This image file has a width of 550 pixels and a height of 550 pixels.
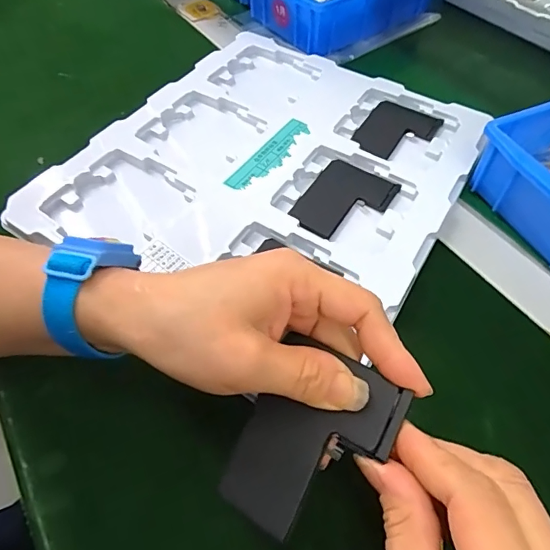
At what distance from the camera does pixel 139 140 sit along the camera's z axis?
1.215 feet

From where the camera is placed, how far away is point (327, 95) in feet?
1.339

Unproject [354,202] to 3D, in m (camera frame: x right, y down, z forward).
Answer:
(0.062, -0.058, 0.345)

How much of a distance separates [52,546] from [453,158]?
0.366 m

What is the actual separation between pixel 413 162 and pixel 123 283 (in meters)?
0.266

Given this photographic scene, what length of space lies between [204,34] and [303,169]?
0.270 m

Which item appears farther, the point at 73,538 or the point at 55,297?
the point at 73,538

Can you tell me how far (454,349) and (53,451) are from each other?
0.242 m

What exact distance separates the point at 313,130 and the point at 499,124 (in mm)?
146

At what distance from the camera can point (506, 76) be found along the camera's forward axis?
18.56 inches

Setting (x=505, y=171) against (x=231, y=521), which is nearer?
(x=231, y=521)

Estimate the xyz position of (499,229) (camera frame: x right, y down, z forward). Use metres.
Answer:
(0.174, -0.037, 0.346)

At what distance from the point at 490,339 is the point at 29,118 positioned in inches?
16.45

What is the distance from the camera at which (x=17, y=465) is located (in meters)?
0.249

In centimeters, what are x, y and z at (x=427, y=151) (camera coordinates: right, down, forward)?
(13.2, -10.8, 37.7)

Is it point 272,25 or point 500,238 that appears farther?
point 272,25

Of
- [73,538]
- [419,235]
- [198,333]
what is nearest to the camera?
[198,333]

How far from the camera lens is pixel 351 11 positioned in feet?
1.430

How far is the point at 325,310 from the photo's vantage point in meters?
0.195

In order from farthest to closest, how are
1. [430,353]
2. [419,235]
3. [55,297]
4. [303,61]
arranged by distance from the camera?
1. [303,61]
2. [419,235]
3. [430,353]
4. [55,297]

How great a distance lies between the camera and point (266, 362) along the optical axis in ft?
0.592

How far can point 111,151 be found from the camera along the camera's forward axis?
14.21 inches

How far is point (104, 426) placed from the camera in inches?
10.04
